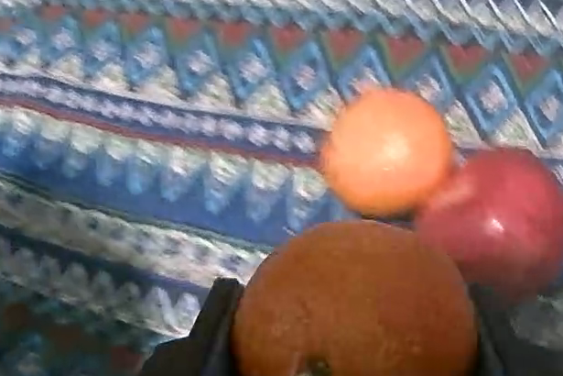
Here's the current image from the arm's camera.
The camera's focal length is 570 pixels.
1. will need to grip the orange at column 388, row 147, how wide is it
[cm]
6.1 centimetres
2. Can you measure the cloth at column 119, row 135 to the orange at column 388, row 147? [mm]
173 millimetres
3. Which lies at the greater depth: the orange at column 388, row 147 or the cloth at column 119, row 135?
the cloth
